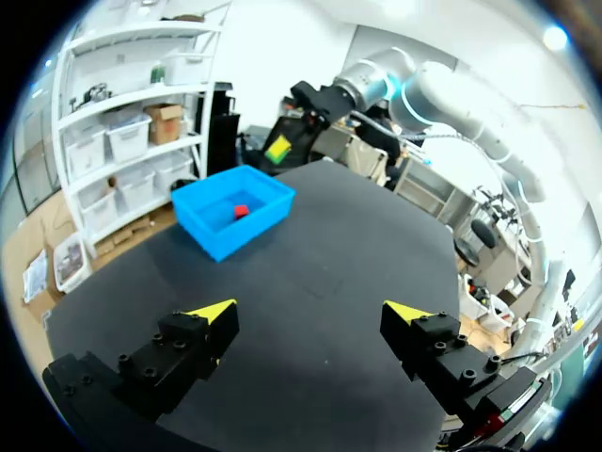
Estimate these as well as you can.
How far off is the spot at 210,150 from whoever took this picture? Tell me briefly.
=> I'd say 1.492 m.
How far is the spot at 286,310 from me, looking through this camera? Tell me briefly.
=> That's 0.298 m.
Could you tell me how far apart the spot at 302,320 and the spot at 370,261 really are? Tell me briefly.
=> I get 0.229 m.
